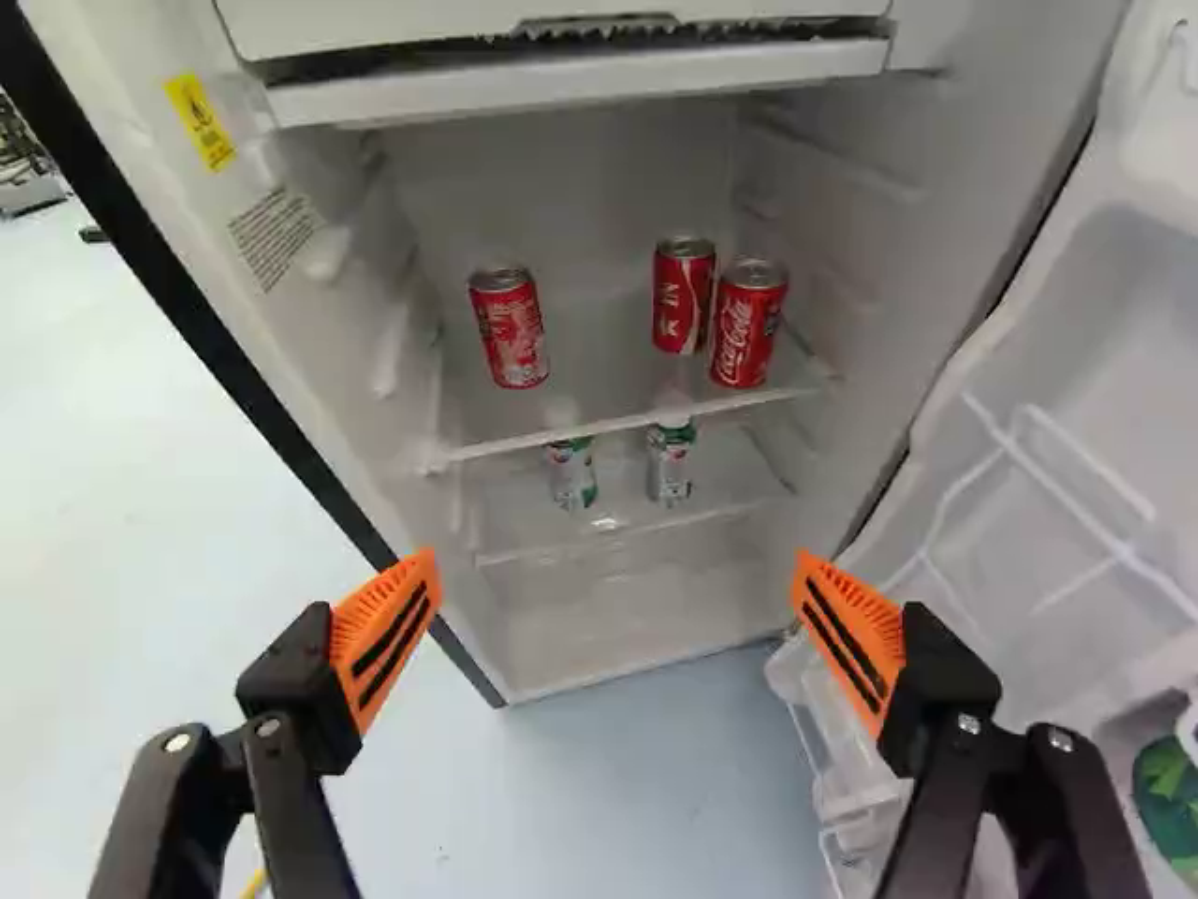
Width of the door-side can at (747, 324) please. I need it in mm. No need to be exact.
From the image, the width of the door-side can at (747, 324) is estimated at 53 millimeters.

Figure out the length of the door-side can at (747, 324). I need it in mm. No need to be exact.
The physical length of the door-side can at (747, 324) comes to roughly 109 millimeters.

